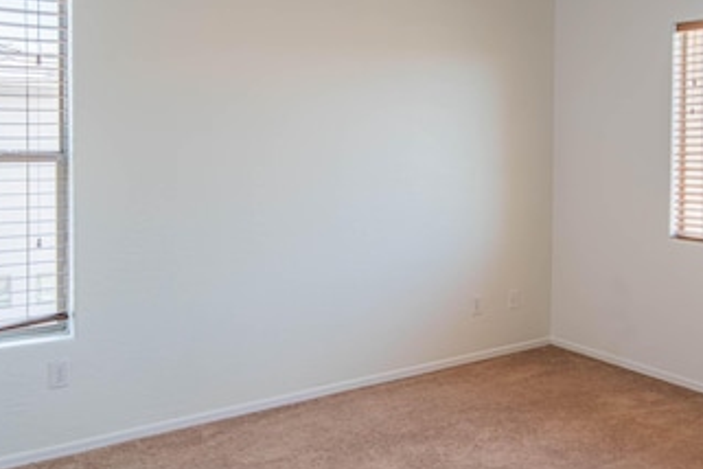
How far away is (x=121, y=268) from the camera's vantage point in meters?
3.31

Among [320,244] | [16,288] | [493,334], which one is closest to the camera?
[16,288]

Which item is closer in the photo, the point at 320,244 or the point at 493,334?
the point at 320,244

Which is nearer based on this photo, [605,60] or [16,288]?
[16,288]

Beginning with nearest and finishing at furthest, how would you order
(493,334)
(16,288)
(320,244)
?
(16,288) < (320,244) < (493,334)

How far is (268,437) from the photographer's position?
11.2 feet

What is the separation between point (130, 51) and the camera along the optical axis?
3.20 metres

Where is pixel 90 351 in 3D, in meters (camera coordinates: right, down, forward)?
(-1.17, 0.51, 3.30)

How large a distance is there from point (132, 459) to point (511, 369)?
2.23 meters

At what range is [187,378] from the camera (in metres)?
3.54

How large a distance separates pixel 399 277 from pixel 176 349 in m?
1.32

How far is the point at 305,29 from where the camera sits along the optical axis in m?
3.60

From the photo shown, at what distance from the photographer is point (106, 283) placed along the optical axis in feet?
10.8

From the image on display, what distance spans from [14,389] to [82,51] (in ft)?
4.90

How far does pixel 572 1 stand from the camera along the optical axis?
14.2 ft

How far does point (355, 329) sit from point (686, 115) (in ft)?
7.64

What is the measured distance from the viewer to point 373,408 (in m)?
3.72

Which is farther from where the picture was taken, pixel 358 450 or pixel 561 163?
pixel 561 163

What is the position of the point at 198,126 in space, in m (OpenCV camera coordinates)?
(-0.75, -0.55, 3.40)

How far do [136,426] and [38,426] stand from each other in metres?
0.42

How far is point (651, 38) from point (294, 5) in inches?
85.6

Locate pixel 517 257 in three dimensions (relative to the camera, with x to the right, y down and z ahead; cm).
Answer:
(115, 15, 456)

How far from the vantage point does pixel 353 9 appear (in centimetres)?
372
